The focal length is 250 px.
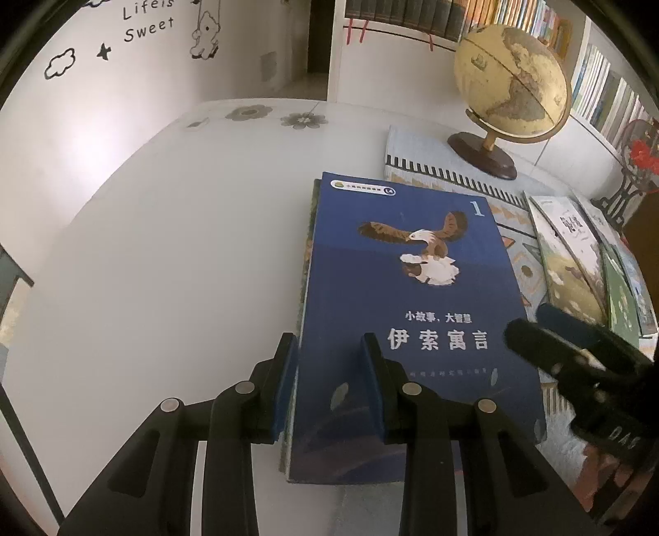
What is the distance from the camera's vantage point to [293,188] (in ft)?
0.83

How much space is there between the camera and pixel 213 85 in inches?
55.46

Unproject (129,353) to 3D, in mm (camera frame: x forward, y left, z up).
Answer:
(145, 153, -60)

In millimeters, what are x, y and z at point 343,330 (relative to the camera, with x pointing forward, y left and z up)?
(137, -9, -31)

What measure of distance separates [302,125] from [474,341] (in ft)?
1.23

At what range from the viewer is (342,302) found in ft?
0.48

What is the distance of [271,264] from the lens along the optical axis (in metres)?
0.20

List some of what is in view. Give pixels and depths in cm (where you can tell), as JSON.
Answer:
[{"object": "loose picture books", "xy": [577, 264]}, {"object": "white worktop", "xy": [164, 268], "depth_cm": 19.0}, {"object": "blue book", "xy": [412, 313], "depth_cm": 14.6}, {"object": "globe", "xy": [511, 78]}]

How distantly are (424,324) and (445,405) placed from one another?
0.08 metres

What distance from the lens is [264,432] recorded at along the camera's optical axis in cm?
6.4

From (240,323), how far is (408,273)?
0.396 feet

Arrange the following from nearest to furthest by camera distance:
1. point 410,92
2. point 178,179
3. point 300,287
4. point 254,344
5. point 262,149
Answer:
point 254,344
point 300,287
point 178,179
point 262,149
point 410,92

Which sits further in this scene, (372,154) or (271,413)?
(372,154)

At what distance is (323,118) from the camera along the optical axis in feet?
1.22

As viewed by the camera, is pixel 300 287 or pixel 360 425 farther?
pixel 300 287

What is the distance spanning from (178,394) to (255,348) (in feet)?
0.22

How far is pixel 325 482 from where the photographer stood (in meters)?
0.09

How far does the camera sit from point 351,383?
0.12m
